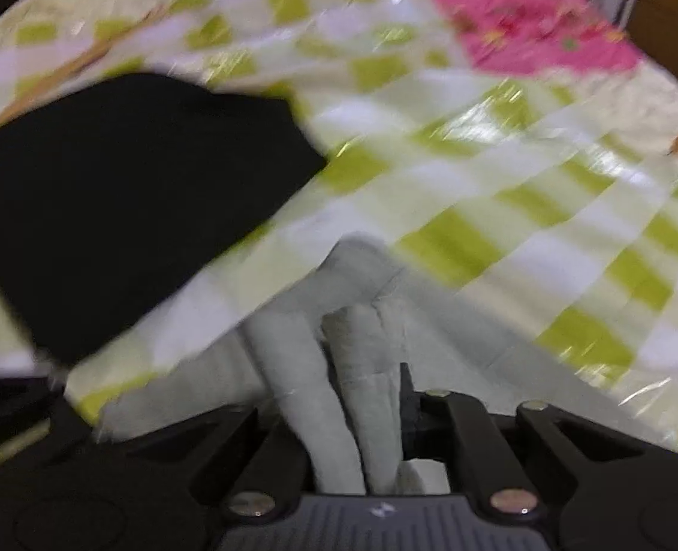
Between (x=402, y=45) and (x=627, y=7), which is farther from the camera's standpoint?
(x=627, y=7)

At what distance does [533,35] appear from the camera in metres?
0.744

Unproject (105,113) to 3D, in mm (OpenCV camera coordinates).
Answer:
(-190, -127, 308)

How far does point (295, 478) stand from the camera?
0.216ft

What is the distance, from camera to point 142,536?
0.047 metres

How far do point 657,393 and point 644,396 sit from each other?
0.51 inches

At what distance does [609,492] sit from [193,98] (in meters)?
0.359

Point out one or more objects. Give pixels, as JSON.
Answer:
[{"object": "pants", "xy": [327, 379]}]

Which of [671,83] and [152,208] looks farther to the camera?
[671,83]

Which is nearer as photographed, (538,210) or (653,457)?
(653,457)

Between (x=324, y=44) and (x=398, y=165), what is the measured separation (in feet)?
0.780

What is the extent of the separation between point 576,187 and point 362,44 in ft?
1.023

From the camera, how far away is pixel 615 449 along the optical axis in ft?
0.217

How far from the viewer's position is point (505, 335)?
0.759 ft

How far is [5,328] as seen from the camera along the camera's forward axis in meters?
0.215

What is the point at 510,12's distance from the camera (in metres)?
0.708

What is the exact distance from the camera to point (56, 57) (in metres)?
0.428

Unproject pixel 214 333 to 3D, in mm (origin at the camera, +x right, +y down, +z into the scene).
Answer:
(-70, 32, 243)
